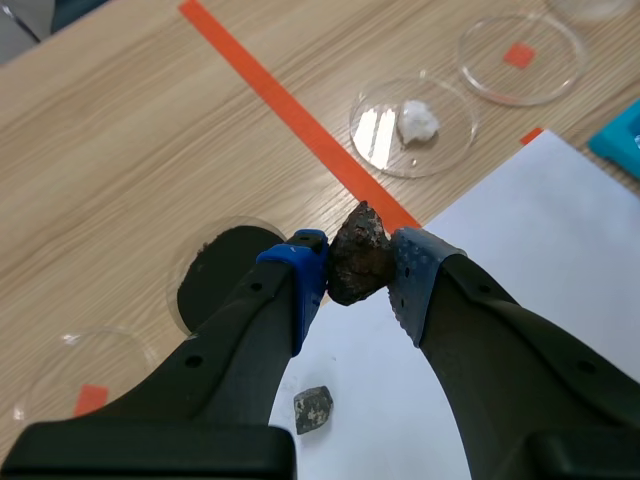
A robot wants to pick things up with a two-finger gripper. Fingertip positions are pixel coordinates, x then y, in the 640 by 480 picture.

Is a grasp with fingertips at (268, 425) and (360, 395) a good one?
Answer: Yes

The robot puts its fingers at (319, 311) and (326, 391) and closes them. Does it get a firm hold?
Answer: No

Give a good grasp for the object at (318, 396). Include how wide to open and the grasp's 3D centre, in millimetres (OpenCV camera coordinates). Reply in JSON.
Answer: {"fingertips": [[314, 366], [317, 454]], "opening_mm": 46, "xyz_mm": [-4, 91, 220]}

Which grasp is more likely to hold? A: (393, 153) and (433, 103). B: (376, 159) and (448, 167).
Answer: A

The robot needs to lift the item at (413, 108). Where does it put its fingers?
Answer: [[382, 123], [452, 128]]

